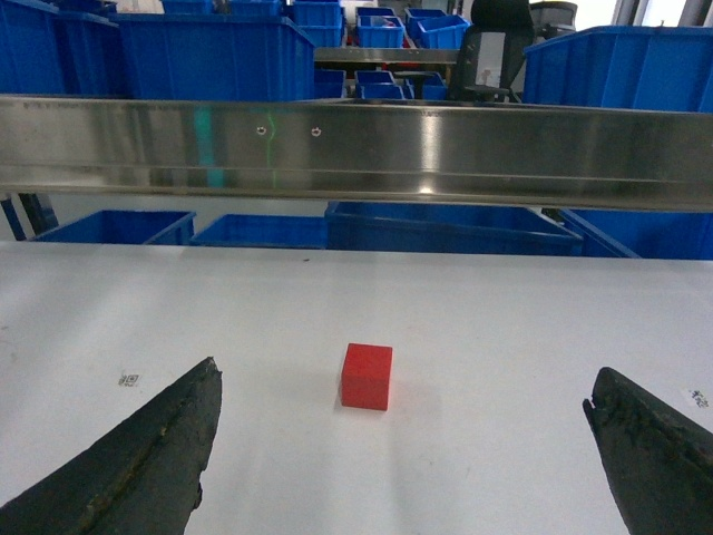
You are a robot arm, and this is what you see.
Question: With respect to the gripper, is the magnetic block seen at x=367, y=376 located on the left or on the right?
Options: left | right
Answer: left

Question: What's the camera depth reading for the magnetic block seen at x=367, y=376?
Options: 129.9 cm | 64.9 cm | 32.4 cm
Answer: 32.4 cm

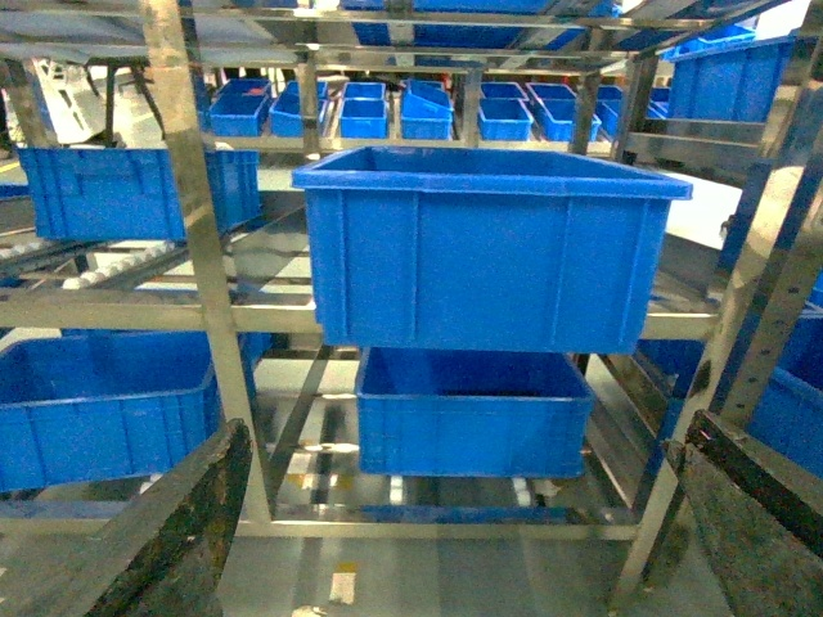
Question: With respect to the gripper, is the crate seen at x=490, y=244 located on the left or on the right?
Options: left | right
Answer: right

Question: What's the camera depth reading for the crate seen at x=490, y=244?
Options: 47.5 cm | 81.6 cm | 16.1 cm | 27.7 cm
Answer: 47.5 cm

